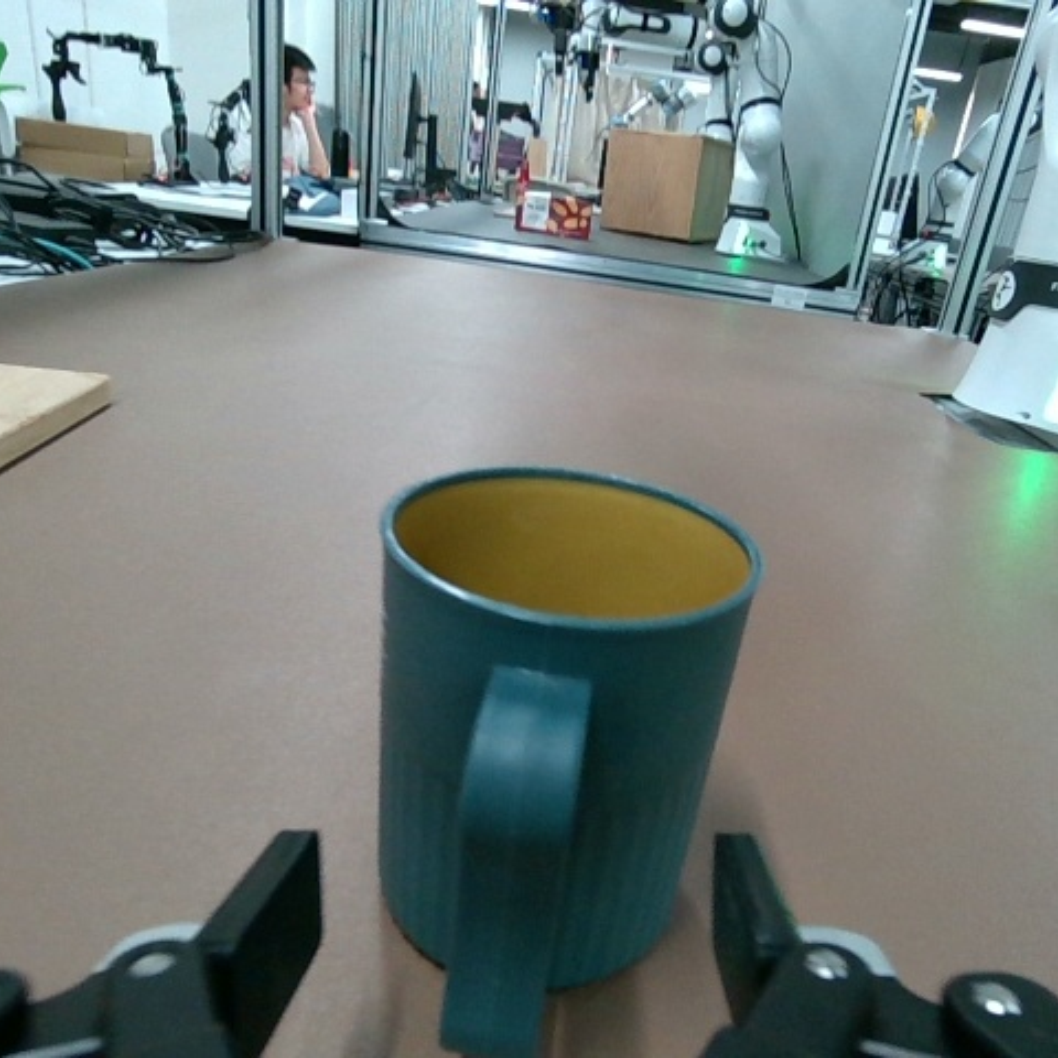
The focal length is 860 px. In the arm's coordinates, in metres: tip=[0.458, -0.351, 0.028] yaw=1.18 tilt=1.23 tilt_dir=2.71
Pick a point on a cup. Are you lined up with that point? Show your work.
Cup: pixel (565, 664)
Where the gripper would land if lowered straight down: (517, 861)
Offset right in the image ≈ 0.005 m
Offset up in the image ≈ -0.001 m
Image right, in the arm's axes = (cos(yaw), sin(yaw)) = (cos(1.18), sin(1.18)) = (0.381, 0.925)
Image up, in the arm's axes = (-sin(yaw), cos(yaw)) = (-0.925, 0.381)
Move = offset right × image right + offset up × image up = 0.005 × (0.381, 0.925) + (-0.001) × (-0.925, 0.381) = (0.003, 0.004) m
New position = tip + move = (0.458, -0.351) + (0.003, 0.004) = (0.461, -0.347) m
Distance to move = √(0.003² + 0.004²) = 0.005 m
Lined up (within 0.02 m)? 0.005 < 0.02, so yes
